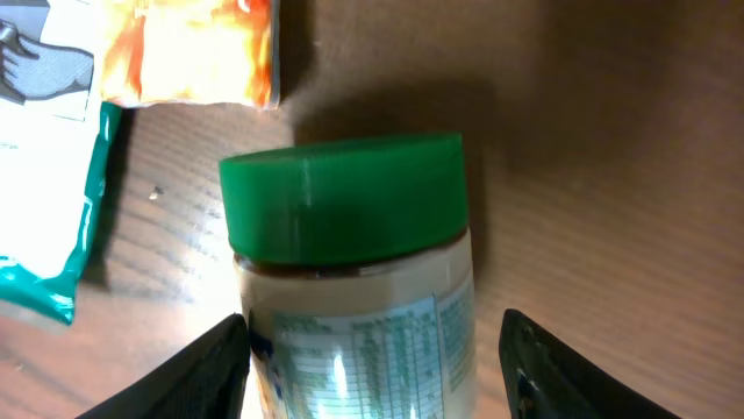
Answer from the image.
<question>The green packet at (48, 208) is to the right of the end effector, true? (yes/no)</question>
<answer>No</answer>
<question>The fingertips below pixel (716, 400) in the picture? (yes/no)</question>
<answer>No</answer>
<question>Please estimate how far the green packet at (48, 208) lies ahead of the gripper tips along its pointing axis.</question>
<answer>About 2.0in</answer>
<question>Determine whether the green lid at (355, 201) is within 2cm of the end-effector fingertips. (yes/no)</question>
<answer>No</answer>
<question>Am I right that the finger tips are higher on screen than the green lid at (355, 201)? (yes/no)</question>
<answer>No</answer>
